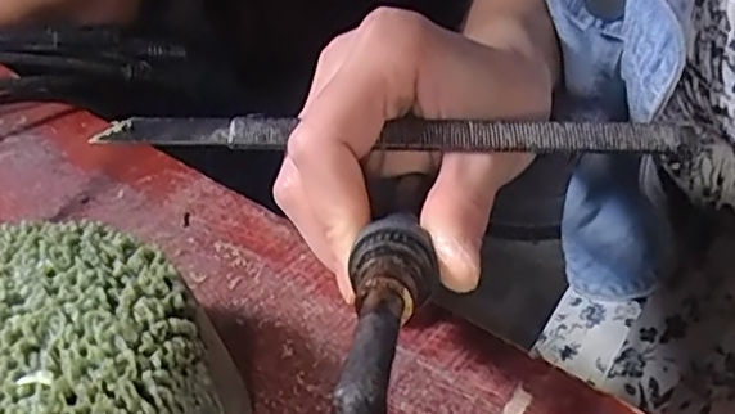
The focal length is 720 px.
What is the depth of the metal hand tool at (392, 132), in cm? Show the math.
Edge pixels: (104, 129), (687, 140)
Actual span across the view ≈ 16.4 cm
Span in pixels = √((687 − 104)² + (140 − 129)²) = 583 px
Depth = focal length × actual span ÷ span in pixels = 720 × 16.4 ÷ 583 = 20.3 cm
